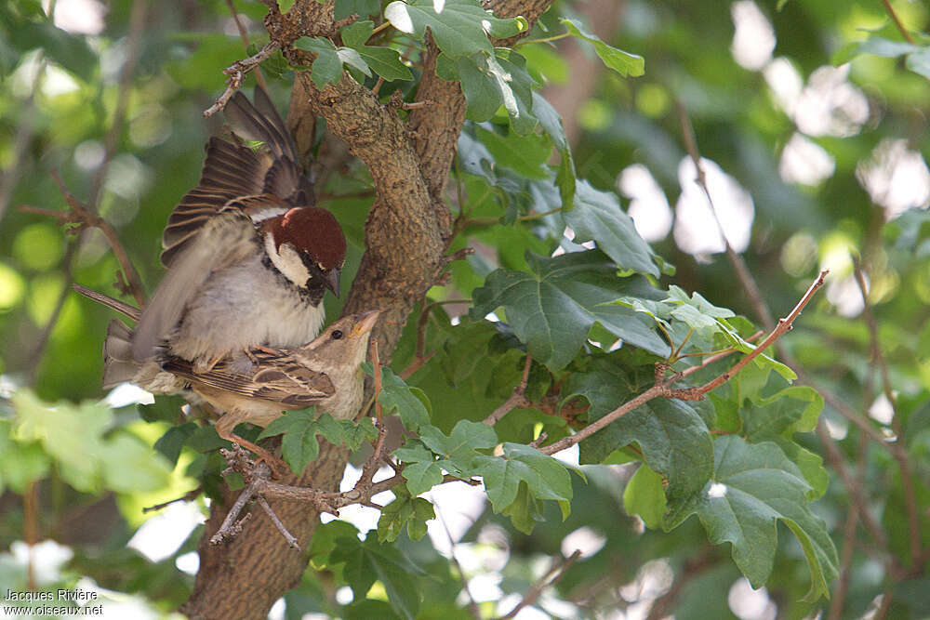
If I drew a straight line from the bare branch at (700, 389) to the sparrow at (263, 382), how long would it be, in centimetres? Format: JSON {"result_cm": 17.9}
